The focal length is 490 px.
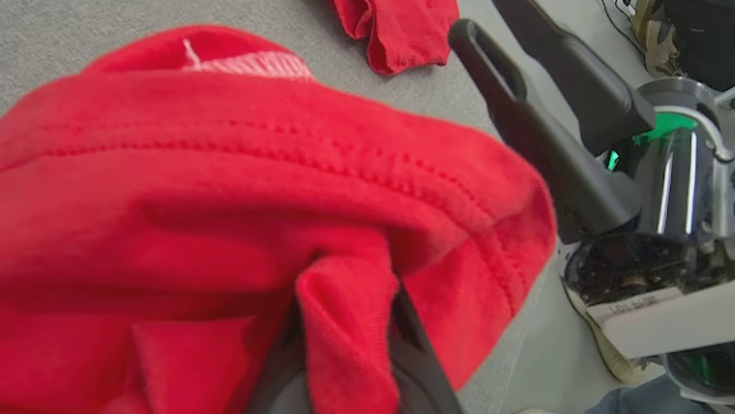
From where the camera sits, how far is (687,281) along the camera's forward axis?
13.1 cm

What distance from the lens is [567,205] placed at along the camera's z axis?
0.462 ft

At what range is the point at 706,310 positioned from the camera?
0.127 metres

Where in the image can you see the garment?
(76, 208)

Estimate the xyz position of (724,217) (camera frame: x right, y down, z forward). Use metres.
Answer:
(0.095, 0.003, 0.134)

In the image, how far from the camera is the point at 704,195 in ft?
0.457

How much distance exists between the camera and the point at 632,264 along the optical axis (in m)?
0.138

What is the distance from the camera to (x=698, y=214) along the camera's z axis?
13.6 centimetres

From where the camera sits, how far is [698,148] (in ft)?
0.492

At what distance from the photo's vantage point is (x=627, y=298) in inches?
5.47
